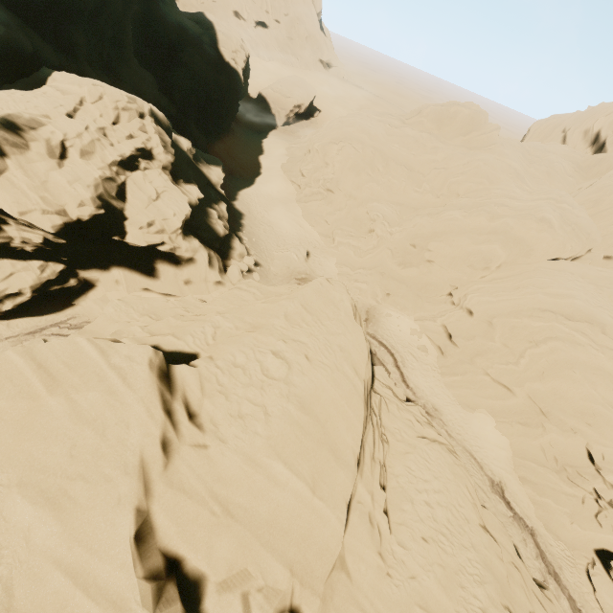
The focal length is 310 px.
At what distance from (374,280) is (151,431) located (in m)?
26.6

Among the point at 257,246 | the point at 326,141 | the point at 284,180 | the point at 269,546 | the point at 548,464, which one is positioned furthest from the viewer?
the point at 284,180

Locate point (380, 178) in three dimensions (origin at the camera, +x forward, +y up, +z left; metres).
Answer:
(32.94, 13.74, -7.98)

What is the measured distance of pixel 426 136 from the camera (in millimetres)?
33156

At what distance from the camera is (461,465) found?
14203mm

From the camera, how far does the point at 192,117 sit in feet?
124

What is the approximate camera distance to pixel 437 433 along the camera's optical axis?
50.7ft

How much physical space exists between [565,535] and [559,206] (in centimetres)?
2445

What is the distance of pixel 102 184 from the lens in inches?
671

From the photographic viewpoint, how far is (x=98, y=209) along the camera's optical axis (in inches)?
647

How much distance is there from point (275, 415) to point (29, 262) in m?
19.4

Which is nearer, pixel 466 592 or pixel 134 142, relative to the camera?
pixel 466 592

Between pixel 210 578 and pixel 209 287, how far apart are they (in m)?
19.8

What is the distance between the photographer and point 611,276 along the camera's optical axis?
75.4 feet

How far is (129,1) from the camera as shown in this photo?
2880 cm

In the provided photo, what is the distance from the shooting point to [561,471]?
66.9 ft

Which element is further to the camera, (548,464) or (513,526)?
(548,464)

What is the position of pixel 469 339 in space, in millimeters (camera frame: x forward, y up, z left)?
(24750, -2668, -13187)

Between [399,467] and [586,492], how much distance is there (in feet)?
54.8

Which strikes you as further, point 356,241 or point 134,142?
point 356,241

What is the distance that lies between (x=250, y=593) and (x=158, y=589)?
2.18 metres

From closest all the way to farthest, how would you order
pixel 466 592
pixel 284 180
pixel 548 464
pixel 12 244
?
1. pixel 466 592
2. pixel 12 244
3. pixel 548 464
4. pixel 284 180

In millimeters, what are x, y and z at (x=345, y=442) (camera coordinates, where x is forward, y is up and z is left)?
(9312, -4147, -1179)
